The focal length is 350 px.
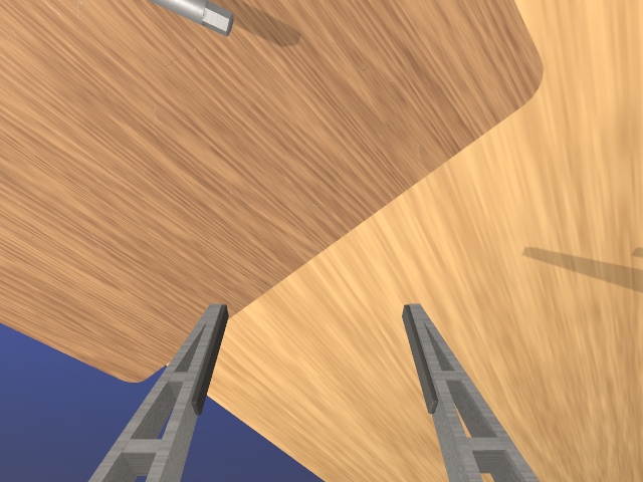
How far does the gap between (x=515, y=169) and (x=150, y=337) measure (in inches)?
10.78

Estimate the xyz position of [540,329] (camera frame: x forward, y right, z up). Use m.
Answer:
(0.267, 0.169, -0.069)

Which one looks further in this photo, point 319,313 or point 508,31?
point 319,313

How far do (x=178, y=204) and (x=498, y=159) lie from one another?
181 millimetres

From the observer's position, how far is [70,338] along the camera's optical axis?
0.863 ft

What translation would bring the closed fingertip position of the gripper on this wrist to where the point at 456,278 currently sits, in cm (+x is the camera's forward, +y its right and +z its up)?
(12.0, 9.4, -0.3)

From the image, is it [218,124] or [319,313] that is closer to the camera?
[218,124]

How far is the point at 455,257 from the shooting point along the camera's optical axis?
22.5 centimetres

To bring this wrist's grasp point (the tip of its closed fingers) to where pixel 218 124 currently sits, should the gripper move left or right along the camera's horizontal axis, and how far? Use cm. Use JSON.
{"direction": "left", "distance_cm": 5.0}

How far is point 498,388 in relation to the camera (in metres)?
0.311

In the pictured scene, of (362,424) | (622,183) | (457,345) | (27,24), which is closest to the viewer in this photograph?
(27,24)

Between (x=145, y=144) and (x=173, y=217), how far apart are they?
4.4 centimetres

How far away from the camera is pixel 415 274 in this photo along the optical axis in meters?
0.233

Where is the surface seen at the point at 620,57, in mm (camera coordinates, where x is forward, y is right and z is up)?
(160, 139, 85)

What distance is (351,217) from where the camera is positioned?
0.206 meters

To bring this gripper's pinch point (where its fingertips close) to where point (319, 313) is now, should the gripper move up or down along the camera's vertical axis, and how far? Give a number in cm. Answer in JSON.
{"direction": "down", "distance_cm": 3.0}

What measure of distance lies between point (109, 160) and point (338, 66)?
0.128m

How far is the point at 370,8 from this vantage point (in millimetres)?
147

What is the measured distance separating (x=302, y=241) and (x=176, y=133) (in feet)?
0.303

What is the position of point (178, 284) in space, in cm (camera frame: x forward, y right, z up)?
(23.4, -9.7, -3.0)

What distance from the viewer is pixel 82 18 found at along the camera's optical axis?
148 millimetres

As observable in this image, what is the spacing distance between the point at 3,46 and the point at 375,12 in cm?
16.4

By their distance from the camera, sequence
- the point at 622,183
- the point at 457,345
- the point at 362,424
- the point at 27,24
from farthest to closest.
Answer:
1. the point at 362,424
2. the point at 457,345
3. the point at 622,183
4. the point at 27,24

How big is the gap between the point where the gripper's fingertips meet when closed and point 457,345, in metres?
0.204

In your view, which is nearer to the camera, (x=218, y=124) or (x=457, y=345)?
(x=218, y=124)

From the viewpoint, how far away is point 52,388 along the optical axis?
172.9cm

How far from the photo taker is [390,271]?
0.758 feet
